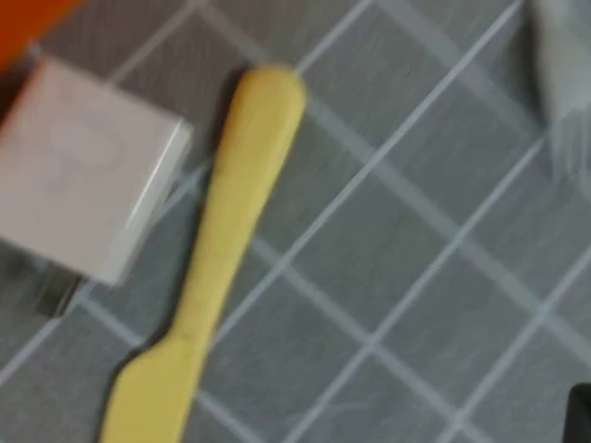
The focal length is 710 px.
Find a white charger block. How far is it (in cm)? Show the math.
Location: (73, 182)
Edges: (37, 256), (115, 87)
Size in pixels = sqrt((115 - 37)^2 + (256 - 87)^2) = 186 px
Actual size ≈ 5.0 cm
Depth = focal length * actual size / size in pixels = 710 * 5.0 / 186 = 19.1 cm
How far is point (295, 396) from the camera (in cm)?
24.9
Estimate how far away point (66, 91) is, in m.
0.193
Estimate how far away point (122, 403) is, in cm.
22.6
